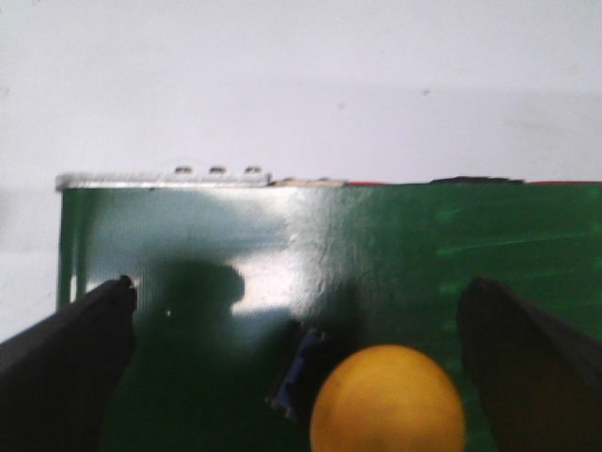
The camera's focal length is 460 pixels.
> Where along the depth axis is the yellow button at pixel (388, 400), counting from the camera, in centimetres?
That's 12.1 cm.
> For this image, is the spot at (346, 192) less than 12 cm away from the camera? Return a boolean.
false
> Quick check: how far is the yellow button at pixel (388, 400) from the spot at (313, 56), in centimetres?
Around 21.2 cm, point to point.
